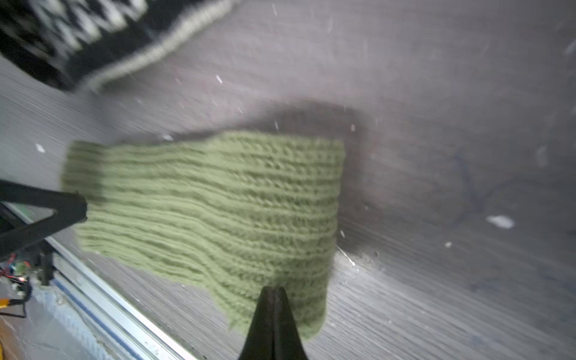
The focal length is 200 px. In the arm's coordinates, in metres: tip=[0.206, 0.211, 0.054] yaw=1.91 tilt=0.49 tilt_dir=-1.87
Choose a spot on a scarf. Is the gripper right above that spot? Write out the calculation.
Scarf: pixel (218, 202)
Going straight down, the gripper lands at: (308, 249)
Error right in the picture ≈ -0.042 m
Error up in the picture ≈ 0.035 m
Picture right, in the arm's axes = (cos(yaw), sin(yaw)) = (cos(1.91), sin(1.91)) = (-0.333, 0.943)
Picture up, in the arm's axes = (-sin(yaw), cos(yaw)) = (-0.943, -0.333)
Move = error right × picture right + error up × picture up = -0.042 × (-0.333, 0.943) + 0.035 × (-0.943, -0.333) = (-0.019, -0.051) m
New position = tip + move = (0.206, 0.211) + (-0.019, -0.051) = (0.187, 0.160) m
Length of the move = √((-0.019)² + (-0.051)²) = 0.054 m
Lined up (within 0.02 m)? 0.054 ≥ 0.02, so no
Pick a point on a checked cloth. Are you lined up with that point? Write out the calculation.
Checked cloth: pixel (77, 31)
Going straight down, the gripper lands at: (308, 249)
Error right in the picture ≈ -0.146 m
Error up in the picture ≈ 0.132 m
Picture right, in the arm's axes = (cos(yaw), sin(yaw)) = (cos(1.91), sin(1.91)) = (-0.333, 0.943)
Picture up, in the arm's axes = (-sin(yaw), cos(yaw)) = (-0.943, -0.333)
Move = error right × picture right + error up × picture up = -0.146 × (-0.333, 0.943) + 0.132 × (-0.943, -0.333) = (-0.076, -0.182) m
New position = tip + move = (0.206, 0.211) + (-0.076, -0.182) = (0.130, 0.029) m
Length of the move = √((-0.076)² + (-0.182)²) = 0.197 m
Lined up (within 0.02 m)? 0.197 ≥ 0.02, so no
